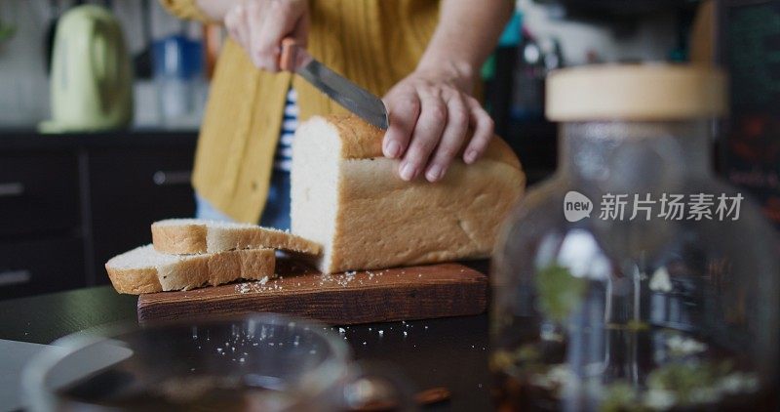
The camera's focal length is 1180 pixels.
End to end, the wooden jar lid spans about 96 mm.
The estimated distance from the loaf of bread at <392, 204> to the green electric kettle at <90, 73> is 1199 mm.
The span of the loaf of bread at <392, 204> from edge to edge is 131 mm.
Out of the green electric kettle and the wooden jar lid, closest to the camera is the wooden jar lid.
At its longest, the green electric kettle measures roughly 230 mm.
